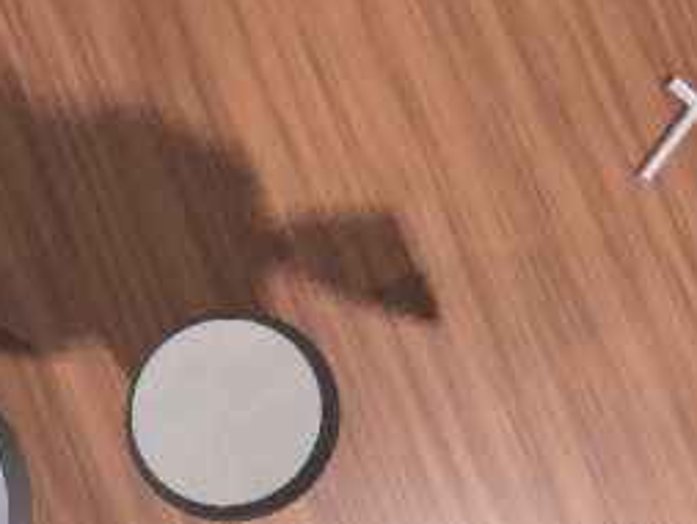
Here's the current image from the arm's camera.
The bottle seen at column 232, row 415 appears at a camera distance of 145 millimeters.
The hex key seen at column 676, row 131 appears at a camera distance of 285 millimeters.
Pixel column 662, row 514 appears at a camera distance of 266 millimeters.
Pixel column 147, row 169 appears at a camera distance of 271 millimeters.
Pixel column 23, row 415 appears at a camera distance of 255 millimeters.
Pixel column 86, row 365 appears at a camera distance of 259 millimeters.
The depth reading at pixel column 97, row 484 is 253 millimeters.
